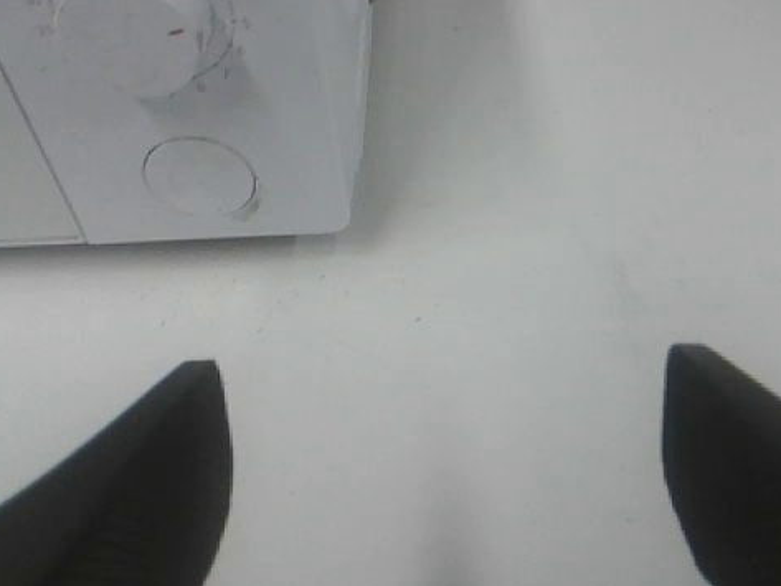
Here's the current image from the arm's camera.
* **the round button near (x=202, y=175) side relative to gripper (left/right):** left
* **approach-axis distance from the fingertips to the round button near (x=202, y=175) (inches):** 6.0
